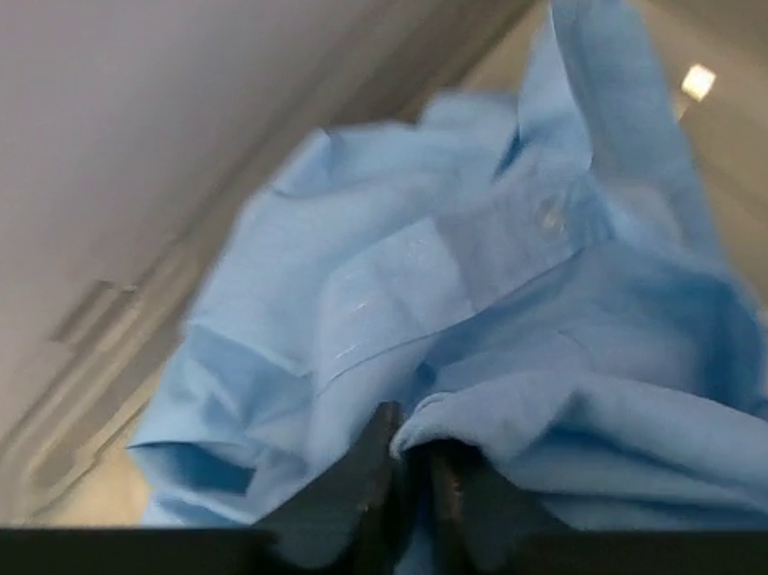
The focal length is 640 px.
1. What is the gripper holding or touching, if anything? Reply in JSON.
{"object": "light blue fabric, apparently a shirt"}
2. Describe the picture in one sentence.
A dark gripper pinches a crumpled light blue garment, apparently a shirt, above a beige surface, with a blurry pale grey surface at the upper left.
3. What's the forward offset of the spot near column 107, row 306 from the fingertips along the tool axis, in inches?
4
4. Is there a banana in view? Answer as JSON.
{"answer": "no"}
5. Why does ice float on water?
Ice is less dense than liquid water.
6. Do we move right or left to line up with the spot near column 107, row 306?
left
